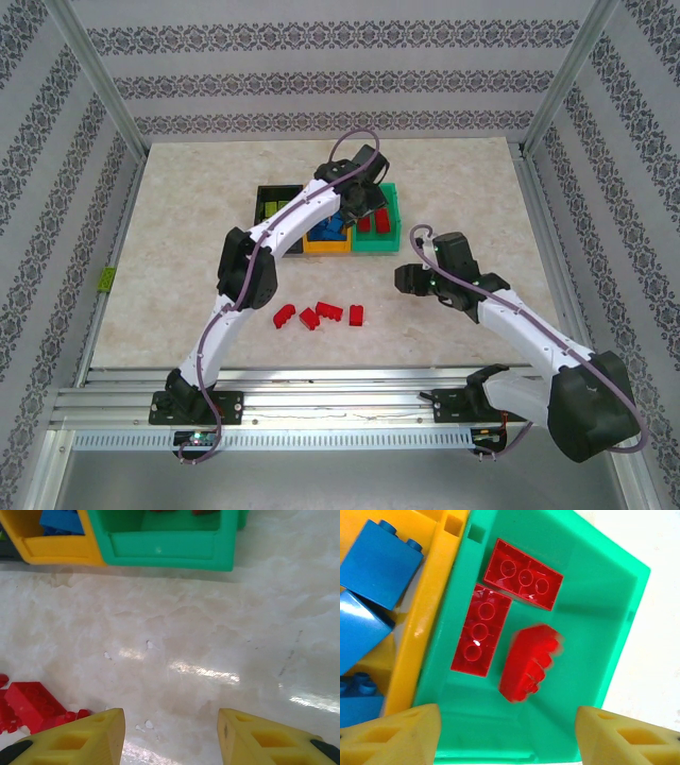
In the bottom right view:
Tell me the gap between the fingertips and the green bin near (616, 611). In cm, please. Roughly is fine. 10 cm
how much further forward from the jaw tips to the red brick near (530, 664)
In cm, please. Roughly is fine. 6 cm
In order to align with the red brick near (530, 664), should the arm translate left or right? right
